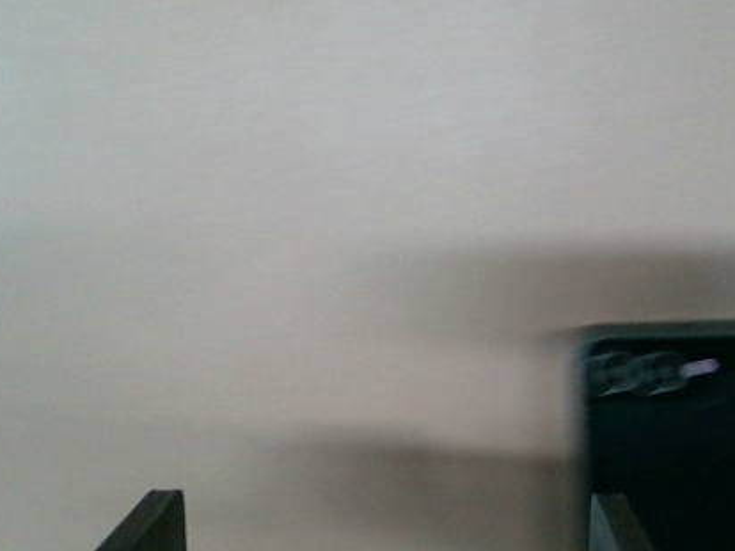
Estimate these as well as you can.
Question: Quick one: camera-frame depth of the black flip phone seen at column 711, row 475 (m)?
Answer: 0.180 m

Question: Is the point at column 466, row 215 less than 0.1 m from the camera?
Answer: no

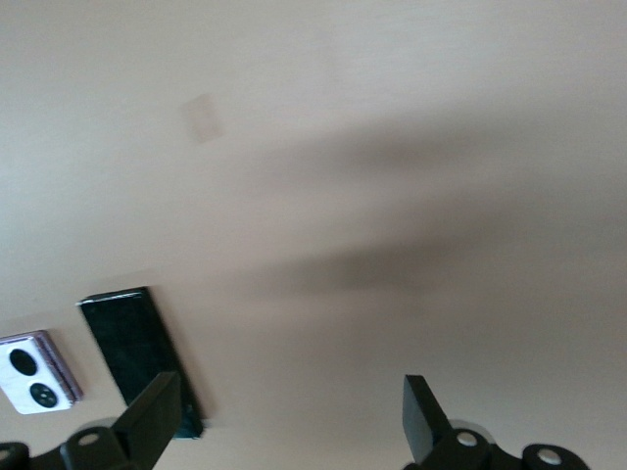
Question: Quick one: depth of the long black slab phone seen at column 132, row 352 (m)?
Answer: 0.341 m

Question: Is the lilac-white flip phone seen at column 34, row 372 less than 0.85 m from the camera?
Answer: yes

